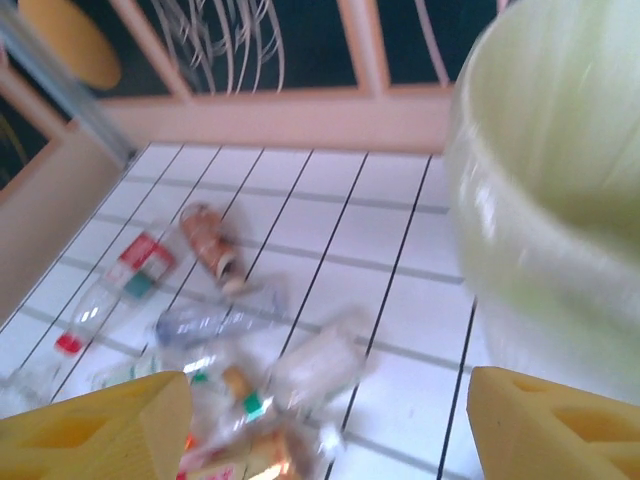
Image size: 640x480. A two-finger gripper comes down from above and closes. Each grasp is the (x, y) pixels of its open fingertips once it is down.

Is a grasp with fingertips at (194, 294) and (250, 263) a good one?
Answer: No

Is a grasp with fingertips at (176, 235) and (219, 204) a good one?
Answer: No

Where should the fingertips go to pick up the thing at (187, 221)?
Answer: [[194, 264], [236, 239]]

